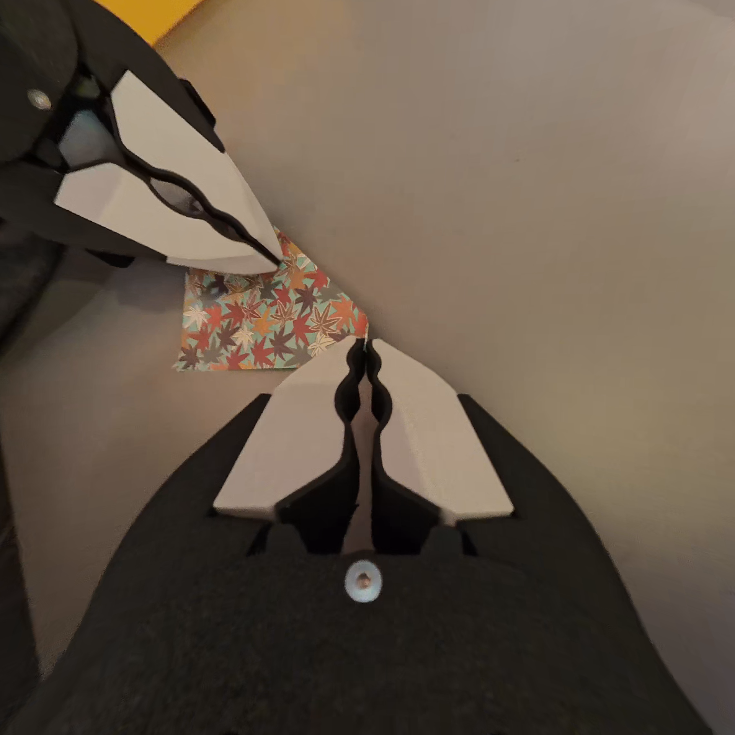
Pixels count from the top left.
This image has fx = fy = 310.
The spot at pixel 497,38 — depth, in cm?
18.5 cm.
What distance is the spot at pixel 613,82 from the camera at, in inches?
6.4 in.
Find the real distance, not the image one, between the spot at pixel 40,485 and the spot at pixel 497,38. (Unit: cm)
40.2 cm.
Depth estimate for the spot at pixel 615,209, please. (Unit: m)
0.149 m.
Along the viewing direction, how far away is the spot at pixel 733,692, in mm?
107 mm.
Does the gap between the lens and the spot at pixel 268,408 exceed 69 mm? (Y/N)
Y.
